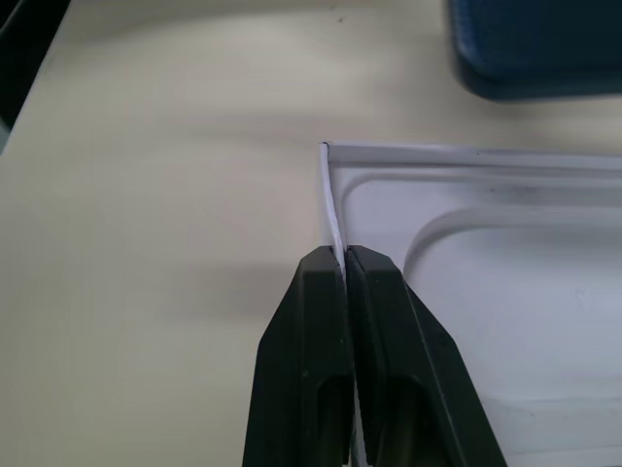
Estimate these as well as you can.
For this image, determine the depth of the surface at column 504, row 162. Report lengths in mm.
125 mm
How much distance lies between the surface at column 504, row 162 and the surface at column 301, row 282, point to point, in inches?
3.6 in
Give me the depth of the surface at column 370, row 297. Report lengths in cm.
6.9 cm
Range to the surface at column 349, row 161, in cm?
11.7 cm
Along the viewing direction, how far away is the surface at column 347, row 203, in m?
0.111 m
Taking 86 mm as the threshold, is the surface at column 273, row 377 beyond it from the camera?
no
